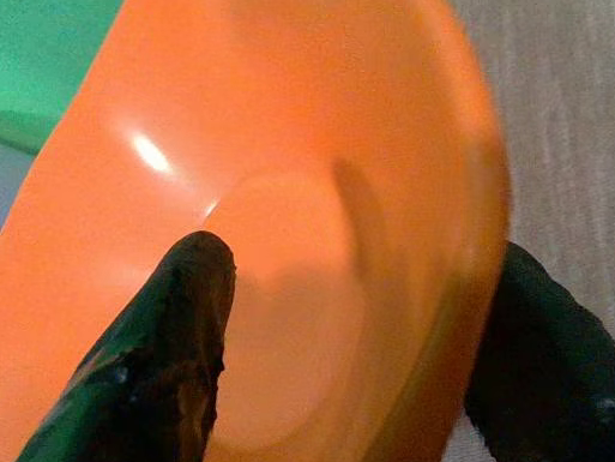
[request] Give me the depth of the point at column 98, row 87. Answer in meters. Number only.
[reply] 0.178
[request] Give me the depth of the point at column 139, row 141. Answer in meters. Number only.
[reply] 0.188
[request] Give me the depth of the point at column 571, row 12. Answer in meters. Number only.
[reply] 0.137
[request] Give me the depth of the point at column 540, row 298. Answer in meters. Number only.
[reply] 0.070
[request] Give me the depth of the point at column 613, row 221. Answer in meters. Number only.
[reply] 0.116
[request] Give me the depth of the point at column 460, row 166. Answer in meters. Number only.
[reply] 0.061
